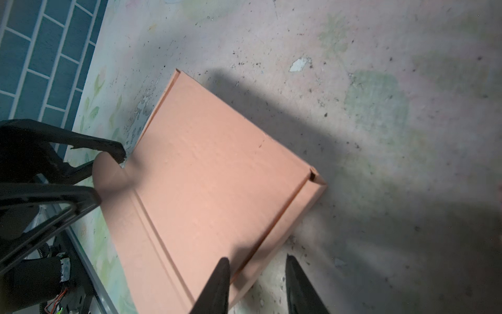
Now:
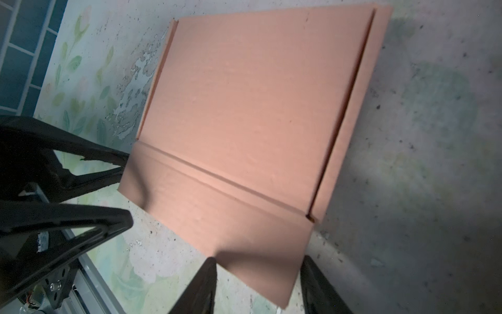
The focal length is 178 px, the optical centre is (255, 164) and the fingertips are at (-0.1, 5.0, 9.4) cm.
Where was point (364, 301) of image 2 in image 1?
[333, 302]
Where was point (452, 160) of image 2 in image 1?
[394, 153]
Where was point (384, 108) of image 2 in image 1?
[331, 115]
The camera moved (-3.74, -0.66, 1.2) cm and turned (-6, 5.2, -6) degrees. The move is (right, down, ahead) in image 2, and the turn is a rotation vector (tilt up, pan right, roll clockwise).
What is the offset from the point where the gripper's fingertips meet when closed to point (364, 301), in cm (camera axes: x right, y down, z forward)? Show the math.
Same point in image 1: (333, 302)
Lens distortion: small
Without the rotation = (333, 302) rotated by (6, -5.2, 6) degrees = (297, 277)
Shift in x = 297 - 364 = -67 px
Pixels from centre = 297 - 255 = 42 px
Depth = (focal length * move right - pixels from centre * move ahead) / shift = (178 * (-3.74) - 42 * 1.2) / (-67) = (-665.72 - 50.4) / (-67) = -716.12 / (-67) = 10.7 cm
Right of the camera: about 6.6 cm
Down from the camera: about 7.7 cm
Offset = (right, down, depth) - fingertips = (6.6, 7.7, 10.7) - (-0.1, 5.0, 9.4) = (6.7, 2.7, 1.3) cm
Between the fingers? no
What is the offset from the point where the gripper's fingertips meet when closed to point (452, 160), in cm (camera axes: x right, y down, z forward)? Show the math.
Same point in image 1: (394, 153)
Lens distortion: small
Without the rotation = (394, 153) rotated by (6, -5.2, 6) degrees = (372, 148)
Shift in x = 372 - 452 = -80 px
Pixels from centre = 372 - 255 = 117 px
Depth = (focal length * move right - pixels from centre * move ahead) / shift = (178 * (-3.74) - 117 * 1.2) / (-80) = (-665.72 - 140.4) / (-80) = -806.12 / (-80) = 10.1 cm
Right of the camera = (x - centre x) * depth / focal length = (452 - 255) * 10.1 / 178 = 11.2 cm
Down from the camera = (y - centre y) * depth / focal length = (160 - 164) * 10.1 / 178 = -0.2 cm
Offset = (right, down, depth) - fingertips = (11.2, -0.2, 10.1) - (-0.1, 5.0, 9.4) = (11.3, -5.2, 0.7) cm
Between the fingers? no
